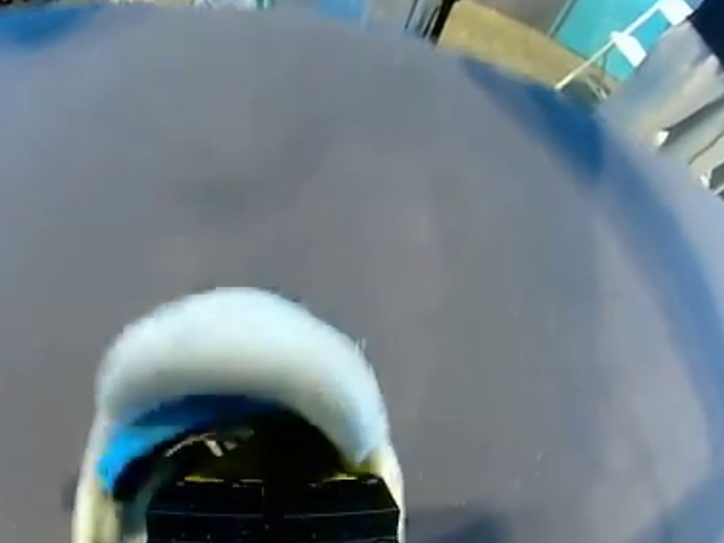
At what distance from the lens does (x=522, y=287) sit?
215 mm

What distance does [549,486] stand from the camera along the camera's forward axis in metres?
0.178

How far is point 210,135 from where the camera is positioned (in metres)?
0.201

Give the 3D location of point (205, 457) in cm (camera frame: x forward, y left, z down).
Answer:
(8.7, 3.7, 4.6)

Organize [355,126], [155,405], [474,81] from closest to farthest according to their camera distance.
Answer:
[155,405] < [355,126] < [474,81]

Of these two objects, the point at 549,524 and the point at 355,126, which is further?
the point at 355,126

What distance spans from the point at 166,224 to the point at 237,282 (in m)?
0.046

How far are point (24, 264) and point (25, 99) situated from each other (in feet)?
0.423

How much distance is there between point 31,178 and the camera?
0.165 meters

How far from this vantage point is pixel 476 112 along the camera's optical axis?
0.259 meters

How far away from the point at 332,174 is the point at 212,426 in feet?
0.497

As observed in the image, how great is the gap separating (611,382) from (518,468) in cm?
8.7

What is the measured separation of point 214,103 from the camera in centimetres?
21.0

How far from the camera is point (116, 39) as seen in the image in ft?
0.708

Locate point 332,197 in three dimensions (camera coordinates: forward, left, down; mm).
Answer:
(204, 15, -38)

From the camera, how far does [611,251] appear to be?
248 millimetres

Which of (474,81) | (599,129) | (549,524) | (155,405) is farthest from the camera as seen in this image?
(599,129)

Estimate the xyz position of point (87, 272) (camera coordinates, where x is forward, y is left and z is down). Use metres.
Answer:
(0.158, 0.126, 0.000)

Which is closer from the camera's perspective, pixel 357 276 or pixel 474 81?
pixel 357 276

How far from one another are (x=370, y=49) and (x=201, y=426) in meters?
0.265

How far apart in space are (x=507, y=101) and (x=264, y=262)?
8.70 inches

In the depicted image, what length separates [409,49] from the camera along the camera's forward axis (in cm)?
27.1

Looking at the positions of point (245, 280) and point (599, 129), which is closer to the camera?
point (245, 280)
